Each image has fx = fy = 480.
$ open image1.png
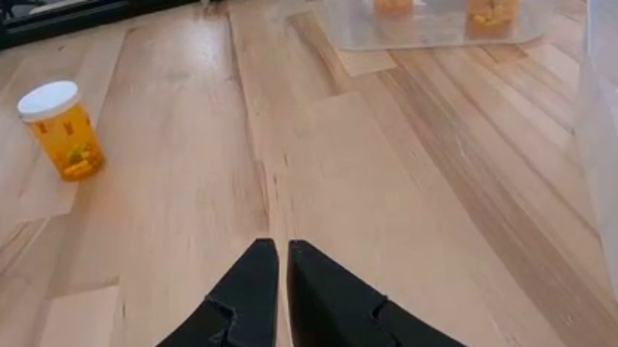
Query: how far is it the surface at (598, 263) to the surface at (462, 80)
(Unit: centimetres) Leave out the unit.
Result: 18.9
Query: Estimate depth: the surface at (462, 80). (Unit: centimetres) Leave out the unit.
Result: 39.9
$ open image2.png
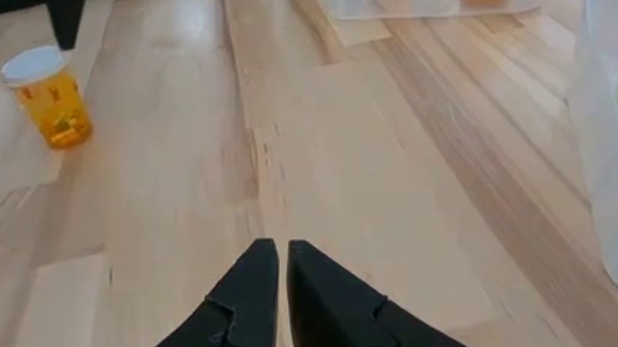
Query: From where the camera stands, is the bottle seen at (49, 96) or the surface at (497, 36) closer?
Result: bottle seen at (49, 96)
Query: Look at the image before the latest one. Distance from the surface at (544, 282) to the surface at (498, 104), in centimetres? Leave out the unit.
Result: 16.0
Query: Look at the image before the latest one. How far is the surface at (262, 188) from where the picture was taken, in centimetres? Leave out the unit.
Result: 32.4
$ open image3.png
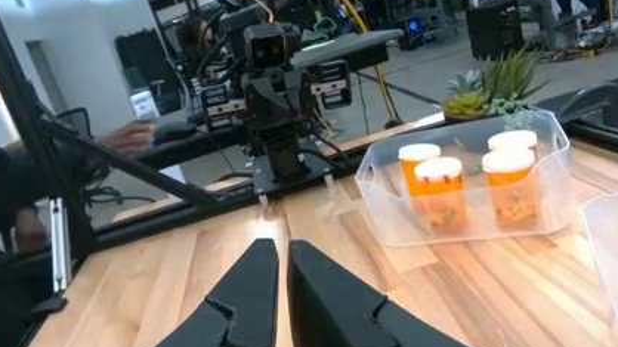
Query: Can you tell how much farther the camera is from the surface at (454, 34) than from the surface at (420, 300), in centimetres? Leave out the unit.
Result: 414.4
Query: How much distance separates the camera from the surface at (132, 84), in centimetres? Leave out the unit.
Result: 412.4
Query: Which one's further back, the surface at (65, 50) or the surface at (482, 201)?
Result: surface at (65, 50)
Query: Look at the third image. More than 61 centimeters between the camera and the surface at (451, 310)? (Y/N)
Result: N
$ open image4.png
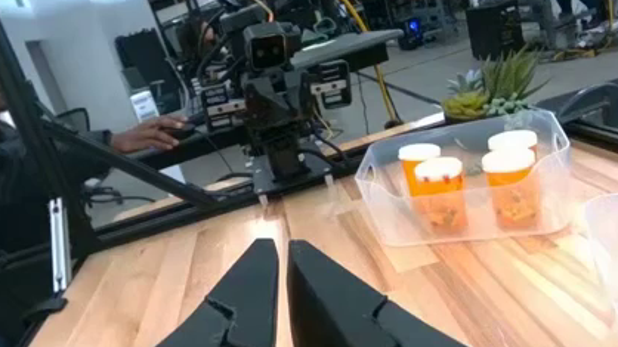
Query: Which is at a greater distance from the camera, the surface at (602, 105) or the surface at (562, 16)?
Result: surface at (562, 16)
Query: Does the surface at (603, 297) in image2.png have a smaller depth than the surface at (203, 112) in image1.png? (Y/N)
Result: Y
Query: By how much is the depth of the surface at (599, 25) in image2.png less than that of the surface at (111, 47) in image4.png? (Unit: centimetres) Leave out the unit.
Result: 409.1
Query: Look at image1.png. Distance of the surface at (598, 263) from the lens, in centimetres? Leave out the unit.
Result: 25.1
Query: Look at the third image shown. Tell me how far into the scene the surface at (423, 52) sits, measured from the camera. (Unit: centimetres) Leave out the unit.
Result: 462.7
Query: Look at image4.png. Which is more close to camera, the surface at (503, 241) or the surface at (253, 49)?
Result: surface at (503, 241)
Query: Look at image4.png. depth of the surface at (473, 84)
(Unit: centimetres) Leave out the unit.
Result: 72.9
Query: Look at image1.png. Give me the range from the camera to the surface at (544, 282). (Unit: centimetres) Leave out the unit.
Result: 24.5
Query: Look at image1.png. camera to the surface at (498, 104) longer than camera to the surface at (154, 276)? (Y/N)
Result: Y
